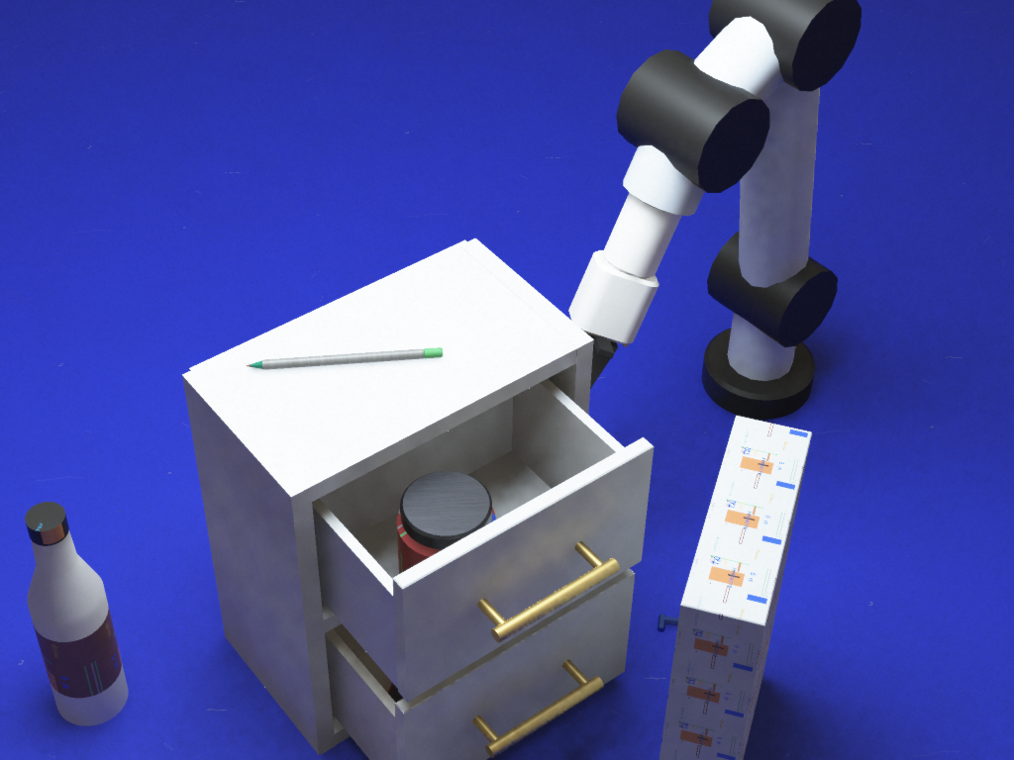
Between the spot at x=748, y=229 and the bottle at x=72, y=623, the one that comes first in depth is the bottle at x=72, y=623.
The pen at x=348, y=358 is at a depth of 1.3 m.
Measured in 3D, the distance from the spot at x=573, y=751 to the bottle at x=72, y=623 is 0.4 m.
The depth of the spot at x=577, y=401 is 1.3 m.
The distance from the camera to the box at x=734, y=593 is 1.1 m.
